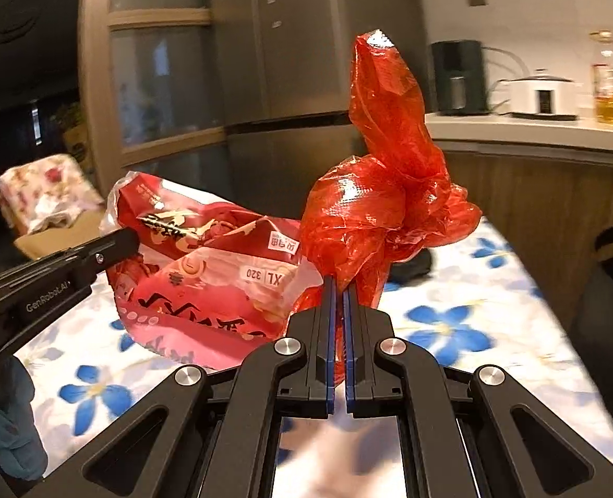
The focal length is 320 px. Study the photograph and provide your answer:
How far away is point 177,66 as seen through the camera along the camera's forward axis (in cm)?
117.1

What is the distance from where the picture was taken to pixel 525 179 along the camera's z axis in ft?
2.27

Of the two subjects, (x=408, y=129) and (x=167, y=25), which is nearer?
(x=408, y=129)

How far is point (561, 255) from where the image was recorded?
68.7 cm

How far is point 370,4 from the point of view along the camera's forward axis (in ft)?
2.67

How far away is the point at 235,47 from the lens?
1.07 m

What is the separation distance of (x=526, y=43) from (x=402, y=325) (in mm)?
1300

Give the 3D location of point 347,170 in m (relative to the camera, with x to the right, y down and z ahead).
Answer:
(0.018, -0.034, 0.134)

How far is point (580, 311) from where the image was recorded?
0.24 meters

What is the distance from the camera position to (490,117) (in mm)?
861

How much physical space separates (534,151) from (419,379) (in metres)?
0.85

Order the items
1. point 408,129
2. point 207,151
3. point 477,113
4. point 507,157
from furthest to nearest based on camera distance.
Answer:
point 207,151 → point 477,113 → point 507,157 → point 408,129

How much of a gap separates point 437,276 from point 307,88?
2.526 ft

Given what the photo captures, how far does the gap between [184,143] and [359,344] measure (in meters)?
1.39

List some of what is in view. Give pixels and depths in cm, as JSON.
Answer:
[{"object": "cloth", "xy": [472, 344], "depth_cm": 26.8}, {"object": "package", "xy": [206, 276], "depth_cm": 17.3}, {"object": "small black bag", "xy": [412, 271], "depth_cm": 36.6}]

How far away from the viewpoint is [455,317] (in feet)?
1.02

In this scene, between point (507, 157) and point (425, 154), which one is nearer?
point (425, 154)

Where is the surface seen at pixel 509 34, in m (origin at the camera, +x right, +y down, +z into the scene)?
(0.826, -0.860, 0.877)
